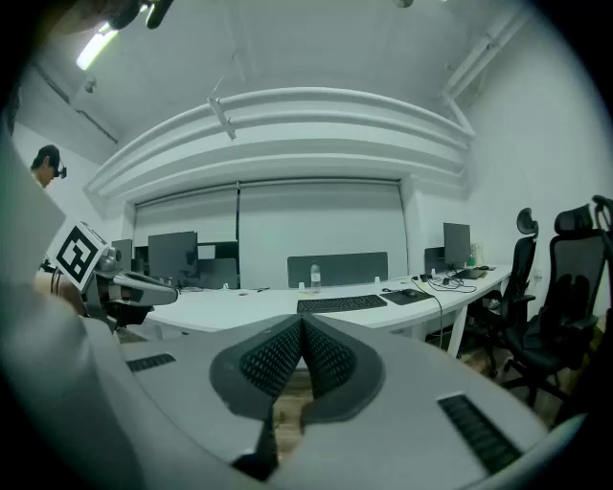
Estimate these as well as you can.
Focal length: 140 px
What is the true 3D distance from point (329,131) to the keyboard @ (342,304), in meters?
1.393 m
What is the true 3D distance from point (374,273) to point (265,245), in meters?
0.993 m
What is the true 3D distance from point (245,122) to point (341,175), in meters?
0.988 m
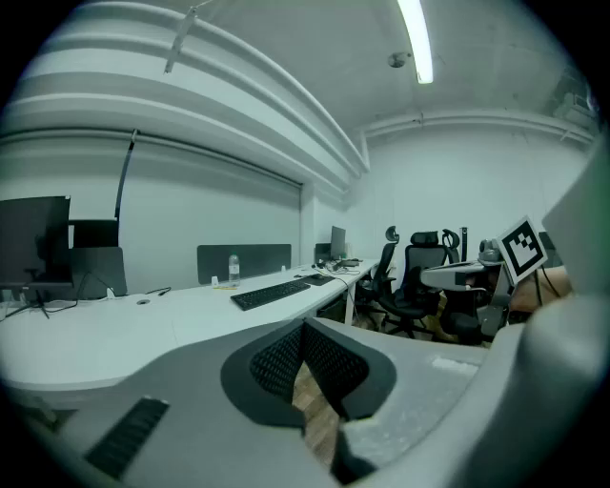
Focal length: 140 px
What is the true 3D distance from point (176,186) to the keyboard @ (271,294), in meters?
1.009 m
What is the true 3D distance from point (281,267) to point (228,229), in meters?
0.567 m
What is the true 3D distance from point (286,157) to point (427,216), in meters?
2.124 m
